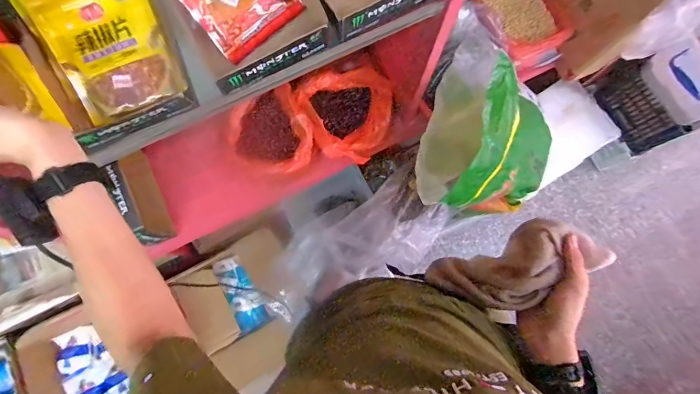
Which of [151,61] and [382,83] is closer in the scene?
[151,61]

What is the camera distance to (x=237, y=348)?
125.2cm

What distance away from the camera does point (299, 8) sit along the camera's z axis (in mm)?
572

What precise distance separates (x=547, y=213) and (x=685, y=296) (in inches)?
20.70

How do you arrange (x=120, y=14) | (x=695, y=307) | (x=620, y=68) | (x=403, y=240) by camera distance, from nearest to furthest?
(x=120, y=14)
(x=403, y=240)
(x=620, y=68)
(x=695, y=307)

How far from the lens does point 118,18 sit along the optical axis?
0.511m

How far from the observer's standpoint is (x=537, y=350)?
1.421 feet

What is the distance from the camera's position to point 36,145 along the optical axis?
35.3 centimetres

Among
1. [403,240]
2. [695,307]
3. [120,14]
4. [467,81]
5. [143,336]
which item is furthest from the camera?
[695,307]

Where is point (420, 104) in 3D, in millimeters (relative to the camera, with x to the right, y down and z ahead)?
(173, -227, 917)

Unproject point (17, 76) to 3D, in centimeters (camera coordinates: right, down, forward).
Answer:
(-41.2, -14.9, 46.5)

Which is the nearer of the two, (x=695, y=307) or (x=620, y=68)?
(x=620, y=68)

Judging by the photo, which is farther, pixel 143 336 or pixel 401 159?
pixel 401 159

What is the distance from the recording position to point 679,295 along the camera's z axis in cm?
133.2

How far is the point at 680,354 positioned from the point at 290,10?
5.211ft

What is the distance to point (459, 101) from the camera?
94.9cm

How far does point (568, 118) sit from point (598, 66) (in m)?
0.495

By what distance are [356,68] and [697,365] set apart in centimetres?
142.0

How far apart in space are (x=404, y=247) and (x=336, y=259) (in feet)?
0.597

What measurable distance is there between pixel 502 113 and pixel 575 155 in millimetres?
966

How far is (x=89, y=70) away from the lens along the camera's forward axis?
1.661 ft

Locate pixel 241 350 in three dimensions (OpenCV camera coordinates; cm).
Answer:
(-36.3, 51.4, 125.9)

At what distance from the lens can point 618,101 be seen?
48.10 inches
